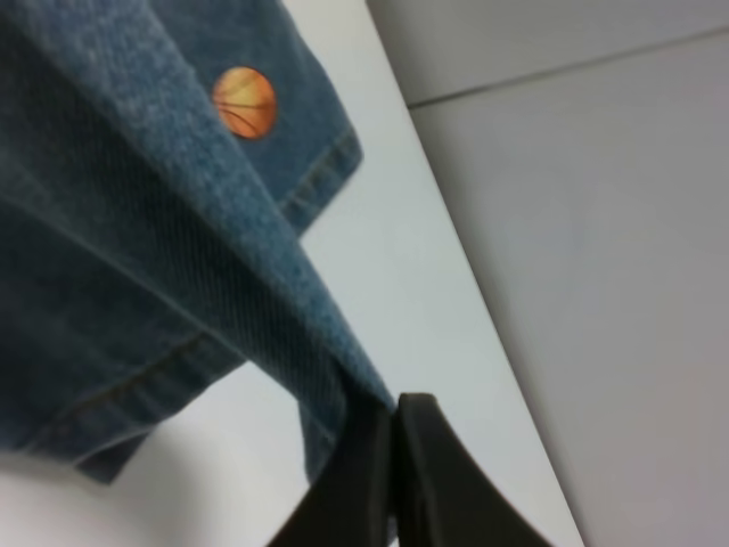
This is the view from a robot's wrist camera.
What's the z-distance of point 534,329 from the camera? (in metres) 0.432 m
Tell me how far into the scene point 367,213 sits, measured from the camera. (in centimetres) 32.1 cm
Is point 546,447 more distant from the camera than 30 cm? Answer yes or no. yes
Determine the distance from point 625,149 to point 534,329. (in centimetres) 13.3 cm
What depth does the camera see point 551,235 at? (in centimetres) 39.1 cm
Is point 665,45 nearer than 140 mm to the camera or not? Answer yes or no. no
